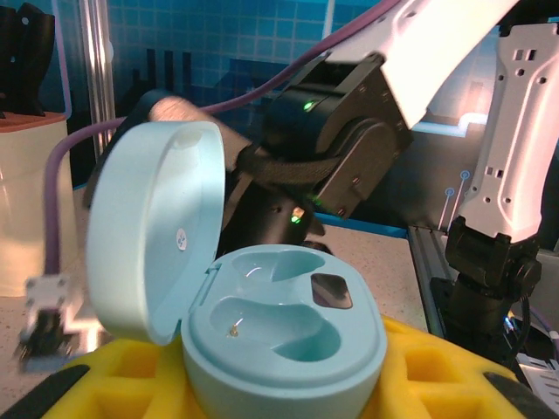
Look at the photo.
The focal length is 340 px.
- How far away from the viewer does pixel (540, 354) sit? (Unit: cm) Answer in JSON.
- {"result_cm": 40.0}
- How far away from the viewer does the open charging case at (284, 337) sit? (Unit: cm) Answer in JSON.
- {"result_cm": 6.6}
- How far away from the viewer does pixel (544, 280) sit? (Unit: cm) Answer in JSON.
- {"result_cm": 56.5}
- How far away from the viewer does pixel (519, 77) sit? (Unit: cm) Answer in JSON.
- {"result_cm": 29.4}
